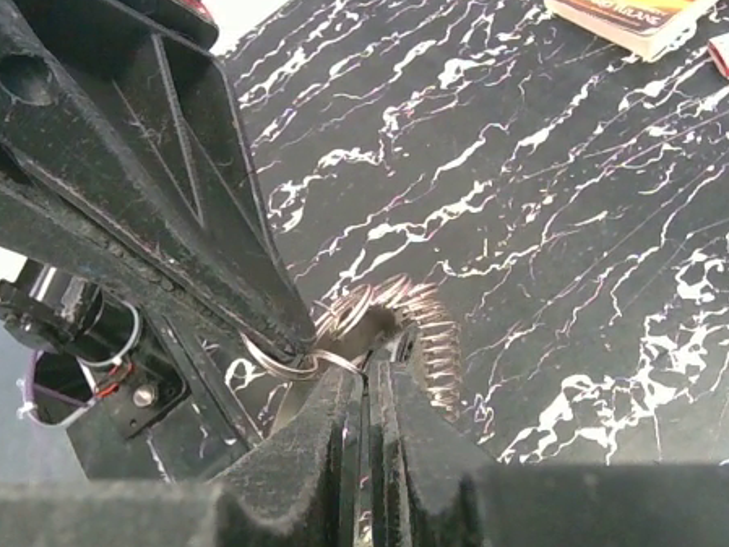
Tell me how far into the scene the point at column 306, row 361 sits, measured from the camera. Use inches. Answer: 6.1 inches
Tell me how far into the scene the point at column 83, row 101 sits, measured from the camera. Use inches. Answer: 4.5 inches
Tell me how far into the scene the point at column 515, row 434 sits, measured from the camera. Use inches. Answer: 17.5 inches
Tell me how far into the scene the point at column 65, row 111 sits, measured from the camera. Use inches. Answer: 4.4 inches
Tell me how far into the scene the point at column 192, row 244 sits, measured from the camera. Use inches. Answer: 5.1 inches
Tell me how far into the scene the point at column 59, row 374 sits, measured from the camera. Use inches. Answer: 23.6 inches
